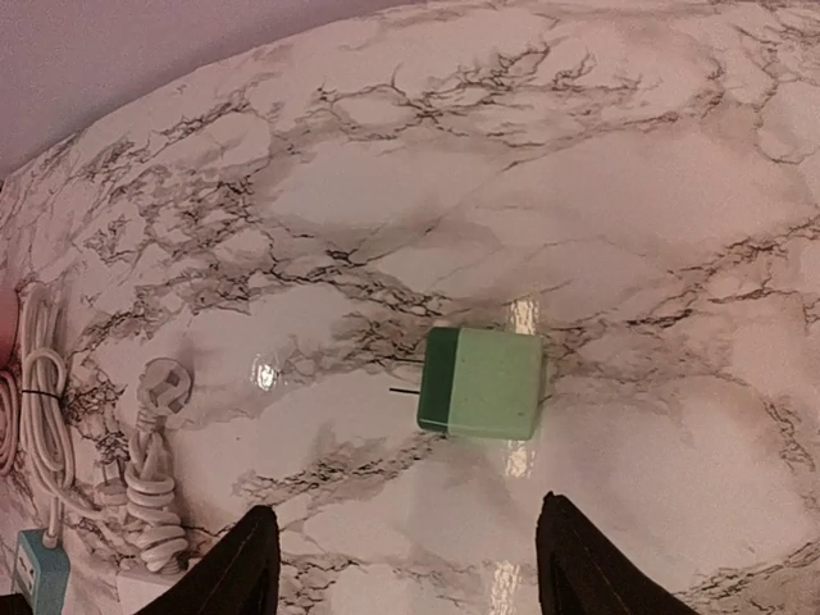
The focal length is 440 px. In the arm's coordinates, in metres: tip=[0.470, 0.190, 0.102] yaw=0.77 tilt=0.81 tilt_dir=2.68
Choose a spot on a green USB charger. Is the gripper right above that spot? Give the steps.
Green USB charger: at (482, 374)
Where the gripper would land: (473, 484)
Gap right in the picture ≈ 0.009 m
Gap up in the picture ≈ 0.044 m
Picture right, in the arm's axes = (cos(yaw), sin(yaw)) = (cos(0.77), sin(0.77)) = (0.718, 0.696)
Picture up, in the arm's axes = (-sin(yaw), cos(yaw)) = (-0.696, 0.718)
Move = gap right × picture right + gap up × picture up = 0.009 × (0.718, 0.696) + 0.044 × (-0.696, 0.718) = (-0.024, 0.038) m
Goal = tip + move = (0.470, 0.190) + (-0.024, 0.038) = (0.446, 0.228) m
Length of the move = √((-0.024)² + 0.038²) = 0.045 m
Lined up (within 0.02 m)? 0.045 ≥ 0.02, so no
